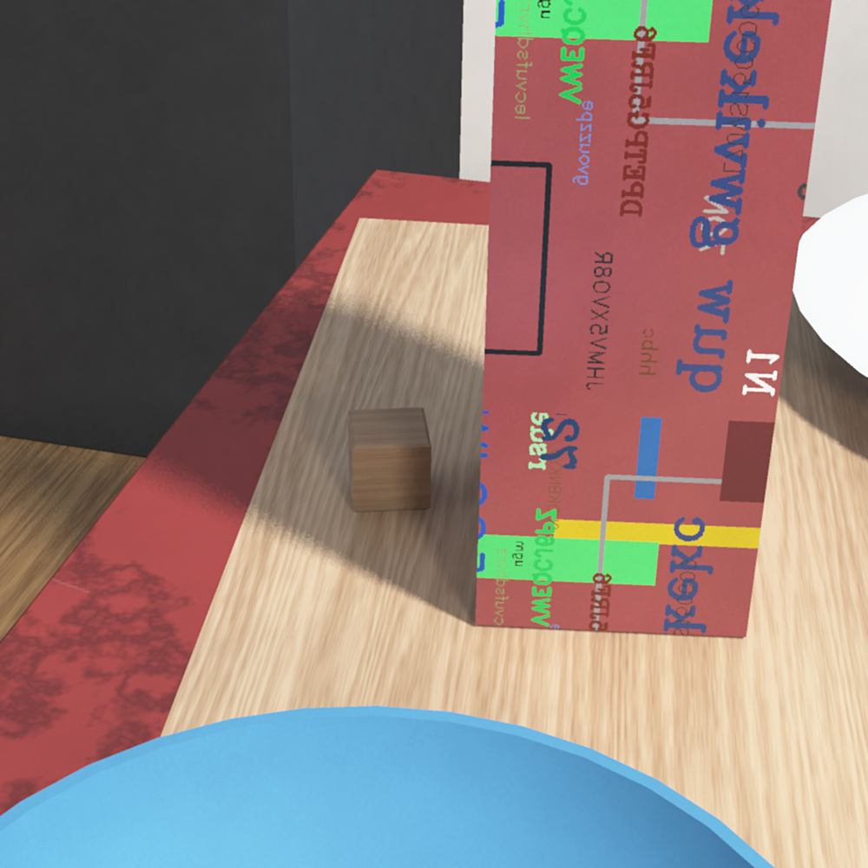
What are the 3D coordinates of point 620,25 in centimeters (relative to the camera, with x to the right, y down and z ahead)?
(3.7, -8.2, 33.6)

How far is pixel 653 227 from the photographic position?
1.172ft

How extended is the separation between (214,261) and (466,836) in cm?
133.4

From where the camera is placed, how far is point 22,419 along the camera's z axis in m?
1.77

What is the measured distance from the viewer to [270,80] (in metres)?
1.51

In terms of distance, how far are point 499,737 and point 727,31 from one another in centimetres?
14.7

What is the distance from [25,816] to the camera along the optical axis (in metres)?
0.30

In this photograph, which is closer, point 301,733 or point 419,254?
point 301,733

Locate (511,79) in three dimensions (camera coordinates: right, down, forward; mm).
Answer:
(16, -73, 343)

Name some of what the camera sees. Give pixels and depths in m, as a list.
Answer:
- cube [389,459]: 0.449 m

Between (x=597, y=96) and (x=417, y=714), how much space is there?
0.429 ft

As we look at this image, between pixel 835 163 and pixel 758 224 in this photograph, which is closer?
pixel 758 224

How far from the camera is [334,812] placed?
32.5 centimetres

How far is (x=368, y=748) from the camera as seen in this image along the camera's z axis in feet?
1.07

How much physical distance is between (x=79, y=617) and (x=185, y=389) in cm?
129.7

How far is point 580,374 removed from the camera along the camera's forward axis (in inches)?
14.80

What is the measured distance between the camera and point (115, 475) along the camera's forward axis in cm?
172.7

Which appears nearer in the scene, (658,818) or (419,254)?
(658,818)
